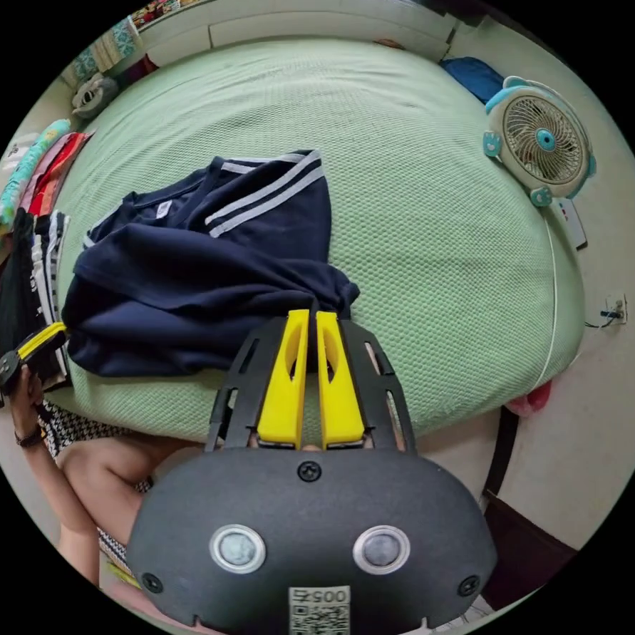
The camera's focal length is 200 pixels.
Q: What's the camera's distance to point column 387, row 216, in centimetres? Roughly is fine. Spell it out.
A: twenty-four centimetres
Q: Where along the depth axis is point column 399, row 252, counting from the camera, in centimetres? Roughly is fine. Spell it out.
A: twenty-four centimetres
Q: Give the depth of point column 409, row 353 relative to the camera. Answer in centimetres. Roughly is fine. Spell it out.
A: twenty-three centimetres
Q: Is it more than 18 centimetres from the camera to point column 414, row 155?
A: yes
Q: how far point column 387, row 216 from point column 414, row 155
Answer in centimetres. Roughly is fine. Spell it out.
A: sixteen centimetres
